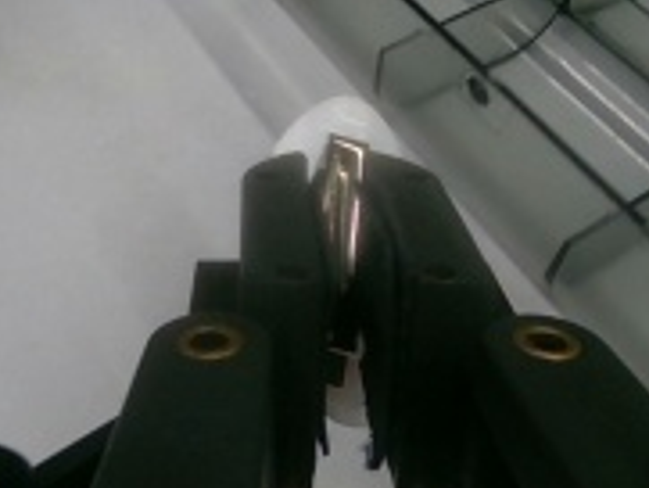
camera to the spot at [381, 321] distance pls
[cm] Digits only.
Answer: 8.1
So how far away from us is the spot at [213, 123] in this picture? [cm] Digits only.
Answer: 19.3
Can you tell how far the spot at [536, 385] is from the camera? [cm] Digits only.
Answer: 6.3
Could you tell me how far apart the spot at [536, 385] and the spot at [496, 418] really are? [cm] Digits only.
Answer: 0.5
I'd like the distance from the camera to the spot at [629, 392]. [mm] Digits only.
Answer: 64
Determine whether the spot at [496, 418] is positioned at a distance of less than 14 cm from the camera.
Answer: yes
